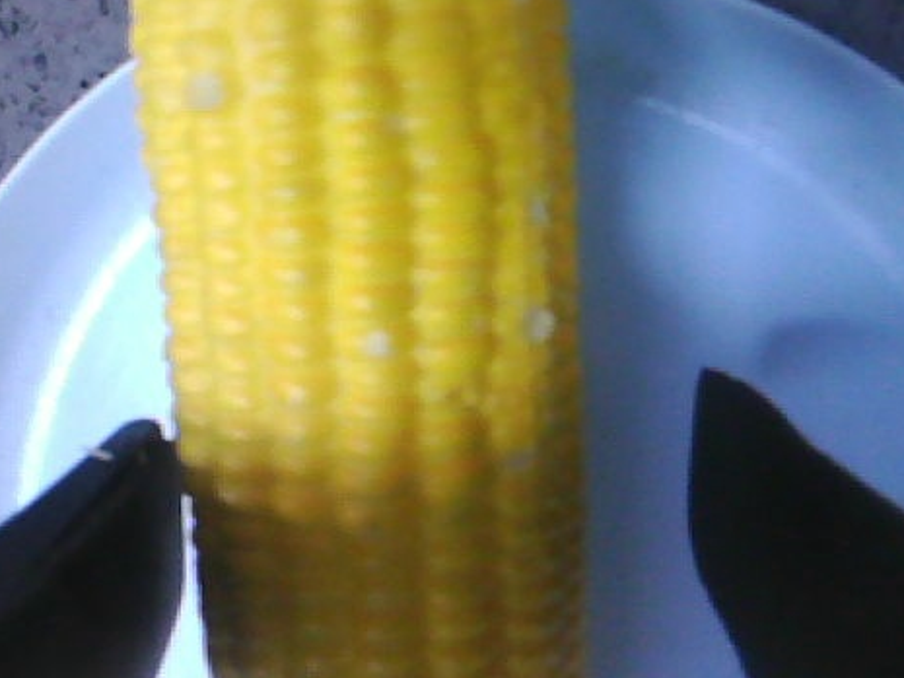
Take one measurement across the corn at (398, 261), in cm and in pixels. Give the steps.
Actual size ~ 4.6 cm
Edges: (165, 274), (574, 252)
Apparent size = sqrt((574 - 165)**2 + (274 - 252)**2) = 410 px
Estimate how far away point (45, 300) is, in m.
0.160
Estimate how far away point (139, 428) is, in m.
0.109
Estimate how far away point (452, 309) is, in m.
0.099
